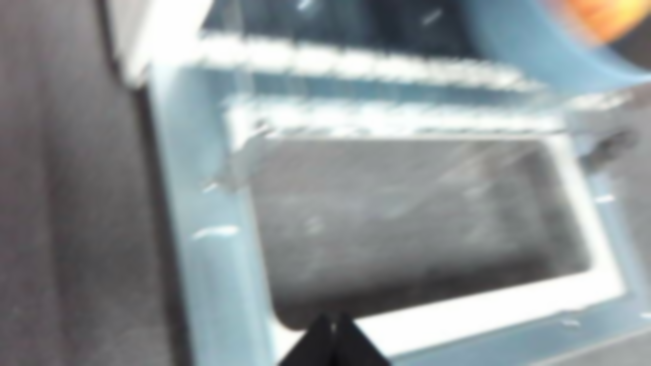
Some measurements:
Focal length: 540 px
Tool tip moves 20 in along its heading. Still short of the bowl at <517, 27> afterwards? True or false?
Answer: False.
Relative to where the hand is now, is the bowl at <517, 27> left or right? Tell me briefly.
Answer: Confirmed: right.
